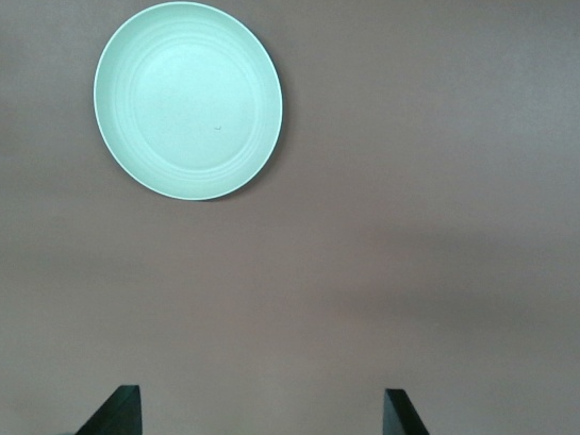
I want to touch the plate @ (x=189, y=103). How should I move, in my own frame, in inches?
4.4 inches left, then 7.7 inches up, then 14.5 inches forward
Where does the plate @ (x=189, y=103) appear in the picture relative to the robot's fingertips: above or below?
above
